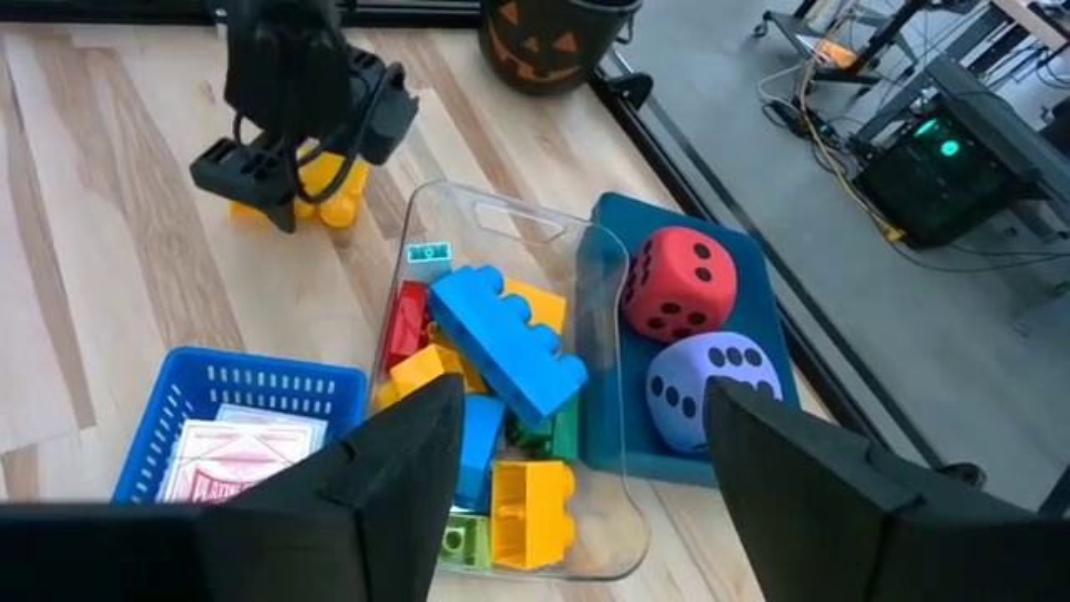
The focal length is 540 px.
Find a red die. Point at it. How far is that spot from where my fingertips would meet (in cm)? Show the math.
Where the fingertips would meet: at (587, 397), depth ≈ 10.9 cm
Red die: at (677, 301), depth ≈ 47.6 cm
Ahead = object depth - fingertip depth = 47.6 - 10.9 = 36.7 cm
Right of the fingertips ≈ 11.5 cm
Down from the fingertips ≈ -2.2 cm
Total distance = √(ahead² + right² + down²) = √(36.7² + 11.5² + (-2.2)²) = 38.5 cm
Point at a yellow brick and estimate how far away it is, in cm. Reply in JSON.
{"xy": [547, 303], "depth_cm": 46.0}
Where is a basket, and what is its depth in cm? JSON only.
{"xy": [209, 377], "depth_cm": 33.0}
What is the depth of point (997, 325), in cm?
261.3
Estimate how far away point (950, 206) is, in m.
2.559
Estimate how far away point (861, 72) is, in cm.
318.6
